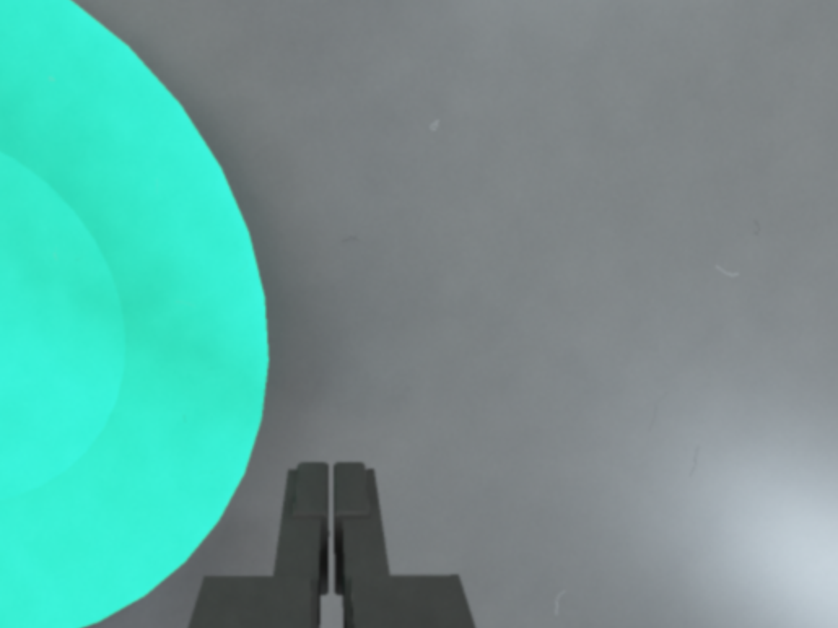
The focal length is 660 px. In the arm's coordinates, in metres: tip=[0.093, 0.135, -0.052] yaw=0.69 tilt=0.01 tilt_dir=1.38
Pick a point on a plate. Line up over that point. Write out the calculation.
Plate: pixel (15, 318)
Where the gripper would land: (329, 431)
Offset right in the picture ~ -0.084 m
Offset up in the picture ~ 0.035 m
Picture right, in the arm's axes = (cos(yaw), sin(yaw)) = (cos(0.69), sin(0.69)) = (0.771, 0.637)
Picture up, in the arm's axes = (-sin(yaw), cos(yaw)) = (-0.637, 0.771)
Move = offset right * picture right + offset up * picture up = -0.084 * (0.771, 0.637) + 0.035 * (-0.637, 0.771) = (-0.087, -0.027) m
Target = tip + move = (0.093, 0.135) + (-0.087, -0.027) = (0.006, 0.108) m
Length of the move = sqrt((-0.087)**2 + (-0.027)**2) = 0.091 m
Lined up before the move (within 0.02 m)? 0.091 >= 0.02, so no
